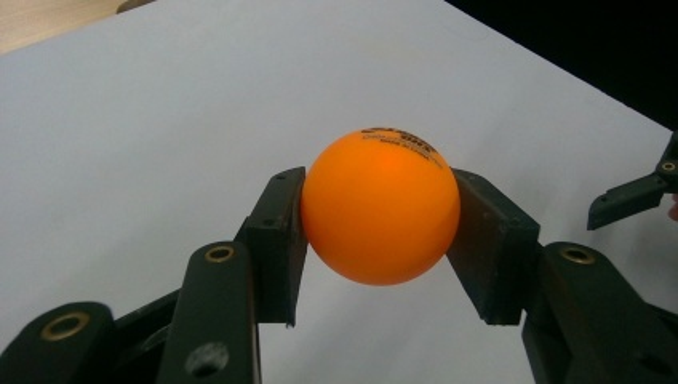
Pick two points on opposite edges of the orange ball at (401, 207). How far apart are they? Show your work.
True size ~ 4.1 cm
Opposite edges: (301, 207), (459, 207)
Size in the image = 459 - 301 = 158 px
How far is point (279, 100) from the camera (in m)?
0.258
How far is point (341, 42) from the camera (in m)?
0.309
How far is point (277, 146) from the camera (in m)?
0.235
